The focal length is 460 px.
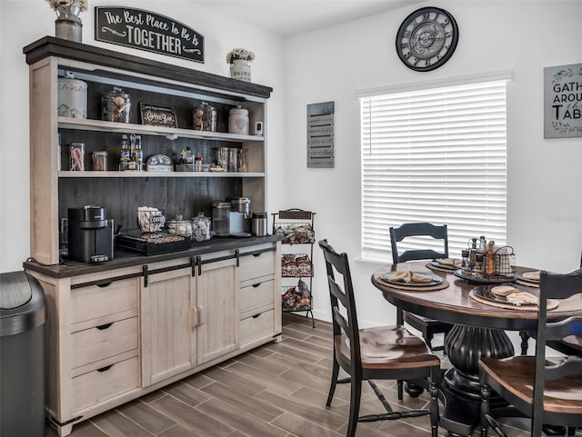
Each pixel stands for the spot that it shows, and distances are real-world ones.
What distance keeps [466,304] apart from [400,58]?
2.37 metres

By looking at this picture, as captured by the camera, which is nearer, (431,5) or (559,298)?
(559,298)

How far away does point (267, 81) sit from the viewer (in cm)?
426

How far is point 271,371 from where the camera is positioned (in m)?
3.17

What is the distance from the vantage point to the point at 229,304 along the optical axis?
10.7 feet

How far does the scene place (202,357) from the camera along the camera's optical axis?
3.08 m

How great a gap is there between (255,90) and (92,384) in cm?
232

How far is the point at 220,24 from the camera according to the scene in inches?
150

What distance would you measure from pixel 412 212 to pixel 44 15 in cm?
292

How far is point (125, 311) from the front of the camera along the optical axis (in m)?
2.65

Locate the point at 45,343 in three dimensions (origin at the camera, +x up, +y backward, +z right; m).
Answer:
(-0.67, -2.45, -1.31)

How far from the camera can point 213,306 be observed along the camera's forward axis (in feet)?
10.3

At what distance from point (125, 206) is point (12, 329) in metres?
1.23

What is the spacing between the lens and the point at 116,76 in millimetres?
2871

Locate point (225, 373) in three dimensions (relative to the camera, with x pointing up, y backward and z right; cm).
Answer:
(-106, -313, -45)

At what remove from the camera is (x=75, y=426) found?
247 centimetres

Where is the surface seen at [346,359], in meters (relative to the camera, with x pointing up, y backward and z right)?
(-0.69, -2.25, 0.27)

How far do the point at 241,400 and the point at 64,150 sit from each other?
1.87 metres

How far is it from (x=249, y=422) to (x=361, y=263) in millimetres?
1879

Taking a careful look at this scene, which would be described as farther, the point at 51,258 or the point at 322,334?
the point at 322,334

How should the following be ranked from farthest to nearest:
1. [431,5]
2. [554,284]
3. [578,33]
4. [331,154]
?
1. [331,154]
2. [431,5]
3. [578,33]
4. [554,284]

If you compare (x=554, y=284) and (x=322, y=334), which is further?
(x=322, y=334)

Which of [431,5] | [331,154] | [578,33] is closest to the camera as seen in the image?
[578,33]
